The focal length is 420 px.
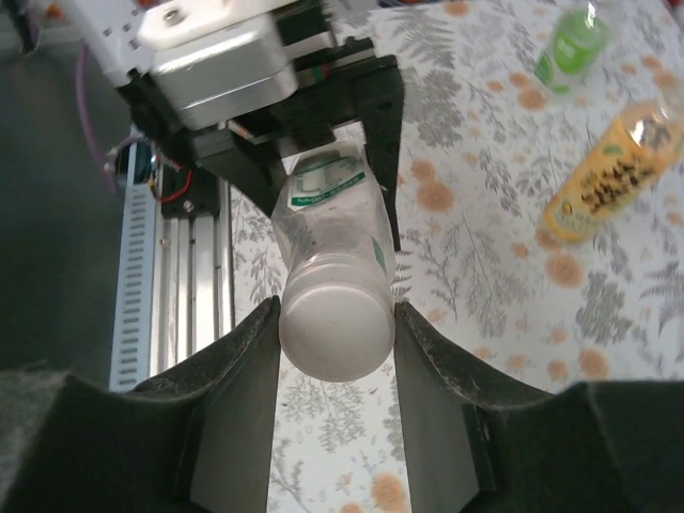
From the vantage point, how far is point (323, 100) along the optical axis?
20.1cm

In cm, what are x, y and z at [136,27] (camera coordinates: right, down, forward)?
(-19.6, -21.4, 39.2)

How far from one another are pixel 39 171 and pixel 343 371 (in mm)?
597

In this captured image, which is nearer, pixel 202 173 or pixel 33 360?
pixel 33 360

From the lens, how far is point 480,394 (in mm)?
68

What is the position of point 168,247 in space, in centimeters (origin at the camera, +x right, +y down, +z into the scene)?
(-21.2, -0.9, 50.5)

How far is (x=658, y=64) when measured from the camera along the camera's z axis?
2.026 feet

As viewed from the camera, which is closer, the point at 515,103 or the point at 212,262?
the point at 212,262

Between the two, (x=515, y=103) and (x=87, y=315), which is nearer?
(x=87, y=315)

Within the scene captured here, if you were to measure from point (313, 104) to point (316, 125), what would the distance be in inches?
0.97

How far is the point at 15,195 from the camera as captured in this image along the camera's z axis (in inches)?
21.20

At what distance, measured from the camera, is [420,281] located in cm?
47.9

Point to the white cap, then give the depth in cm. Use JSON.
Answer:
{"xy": [333, 340], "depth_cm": 13.9}

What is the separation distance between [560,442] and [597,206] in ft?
1.446

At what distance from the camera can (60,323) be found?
1.527 feet

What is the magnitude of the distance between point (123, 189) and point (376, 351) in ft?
1.674

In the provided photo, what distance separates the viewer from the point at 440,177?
53.9 cm

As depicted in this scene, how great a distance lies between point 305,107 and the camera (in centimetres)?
20.2
